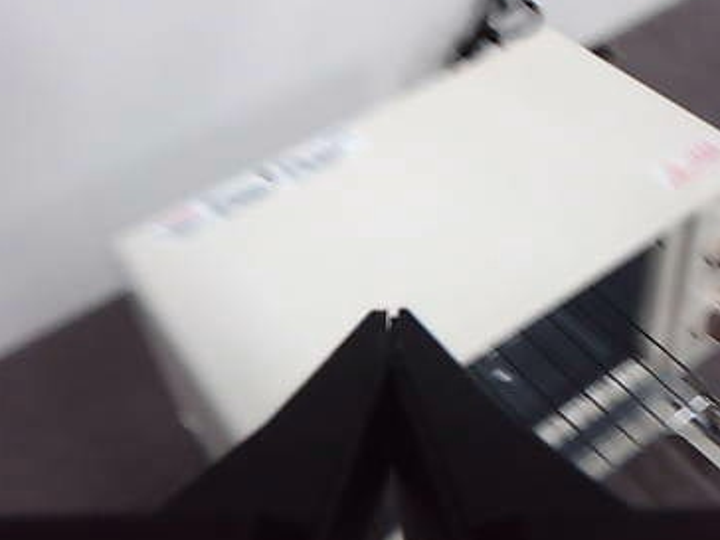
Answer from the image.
Looking down the gripper's axis, how far ahead of the tips is the oven @ (473, 208)? Measure in cm.

38.9 cm.

Which direction and how far sideways to align the fingertips with the oven @ (473, 208)? Measure in cm.

Right by 5.0 cm.

